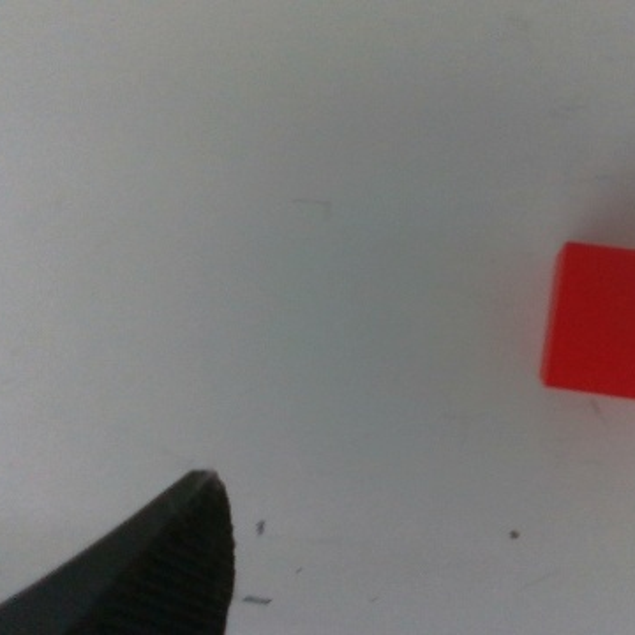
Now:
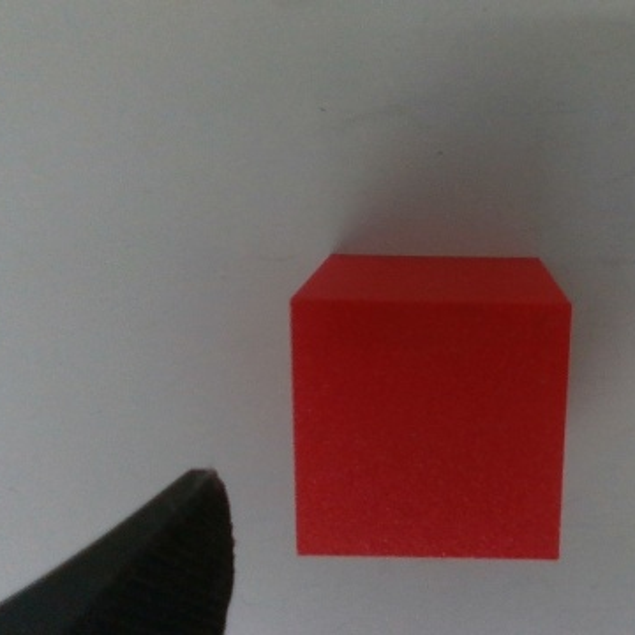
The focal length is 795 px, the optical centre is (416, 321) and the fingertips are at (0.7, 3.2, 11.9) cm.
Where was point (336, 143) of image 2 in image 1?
[571, 192]
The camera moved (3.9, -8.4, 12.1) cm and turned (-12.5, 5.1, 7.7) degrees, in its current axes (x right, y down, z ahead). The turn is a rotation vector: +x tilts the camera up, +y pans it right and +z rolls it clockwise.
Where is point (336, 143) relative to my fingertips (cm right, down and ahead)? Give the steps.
Match in image 1: (571, 192)
Lens distortion: small
Corrected for the turn = (571, 192) rotated by (12.5, -5.1, -7.7) degrees = (475, -9)
Shift in y = -9 - 143 = -152 px
Pixels from centre = -9 - 321 = -330 px
Depth = (focal length · move down - pixels from centre · move ahead) / shift = (795 · (-8.4) - (-330) · 12.1) / (-152) = (-6678 - (-3993)) / (-152) = -2685 / (-152) = 17.7 cm
Right of the camera = (x - centre x) · depth / focal length = (336 - 416) · 17.7 / 795 = -1.8 cm
Down from the camera = (y - centre y) · depth / focal length = (143 - 321) · 17.7 / 795 = -4.0 cm
From the fingertips = (right, down, depth) - fingertips = (-1.8, -4.0, 17.7) - (0.7, 3.2, 11.9) = (-2.5, -7.2, 5.8) cm
If I closed now, would that point be between the fingertips? no
